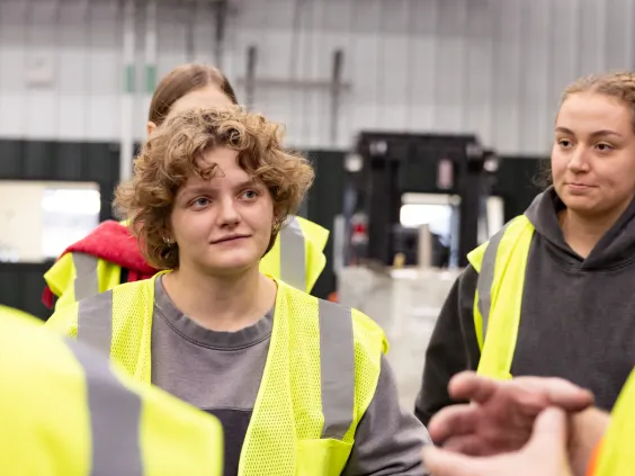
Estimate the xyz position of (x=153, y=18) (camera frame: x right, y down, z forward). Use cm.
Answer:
(-137, -183, 1126)

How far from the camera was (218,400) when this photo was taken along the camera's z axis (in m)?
2.13

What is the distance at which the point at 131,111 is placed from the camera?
11189mm

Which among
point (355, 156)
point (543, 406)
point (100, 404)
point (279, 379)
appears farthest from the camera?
point (355, 156)

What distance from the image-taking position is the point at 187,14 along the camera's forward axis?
37.3 ft

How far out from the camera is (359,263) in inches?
359

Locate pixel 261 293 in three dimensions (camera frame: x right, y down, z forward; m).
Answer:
(-0.09, 0.09, 2.26)

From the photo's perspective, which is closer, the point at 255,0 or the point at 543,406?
the point at 543,406

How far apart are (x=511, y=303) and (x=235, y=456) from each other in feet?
2.71

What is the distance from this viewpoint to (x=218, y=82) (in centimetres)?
299

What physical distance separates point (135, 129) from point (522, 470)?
401 inches

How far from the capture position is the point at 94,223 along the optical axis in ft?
36.9

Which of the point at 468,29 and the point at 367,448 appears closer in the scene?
the point at 367,448

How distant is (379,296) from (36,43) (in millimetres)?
4381

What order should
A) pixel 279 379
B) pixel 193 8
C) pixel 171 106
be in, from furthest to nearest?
pixel 193 8 → pixel 171 106 → pixel 279 379

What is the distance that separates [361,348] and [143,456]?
1.20 meters

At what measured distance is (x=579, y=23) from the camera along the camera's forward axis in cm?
1197

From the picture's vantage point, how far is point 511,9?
11873 millimetres

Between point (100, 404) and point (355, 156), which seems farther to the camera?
point (355, 156)

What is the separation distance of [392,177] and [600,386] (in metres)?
7.04

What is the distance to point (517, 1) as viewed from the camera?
39.0ft

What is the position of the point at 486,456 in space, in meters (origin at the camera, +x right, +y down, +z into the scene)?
(0.18, 0.23, 1.38)

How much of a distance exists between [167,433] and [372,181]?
839 cm
